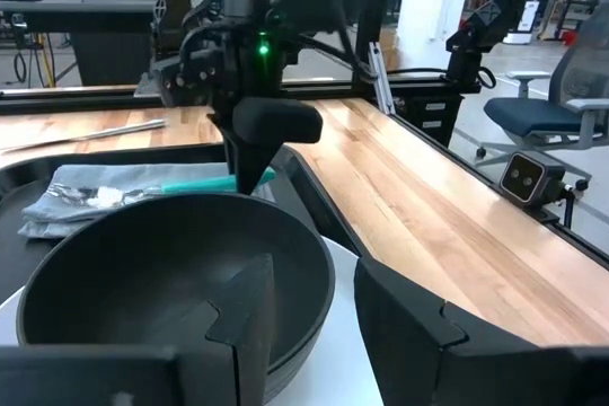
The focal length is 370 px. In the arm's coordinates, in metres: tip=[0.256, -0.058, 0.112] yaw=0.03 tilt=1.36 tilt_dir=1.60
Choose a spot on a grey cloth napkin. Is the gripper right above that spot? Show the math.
Grey cloth napkin: pixel (56, 219)
Where the gripper would land: below the image
Error right in the image ≈ -0.220 m
Error up in the image ≈ 0.198 m
Image right, in the arm's axes = (cos(yaw), sin(yaw)) = (cos(0.03), sin(0.03)) = (1.000, 0.030)
Image up, in the arm's axes = (-sin(yaw), cos(yaw)) = (-0.030, 1.000)
Move = error right × image right + error up × image up = -0.220 × (1.000, 0.030) + 0.198 × (-0.030, 1.000) = (-0.226, 0.191) m
Goal = tip + move = (0.256, -0.058) + (-0.226, 0.191) = (0.030, 0.133) m
Distance to move = √((-0.226)² + 0.191²) = 0.296 m
Lined up (within 0.02 m)? 0.296 ≥ 0.02, so no
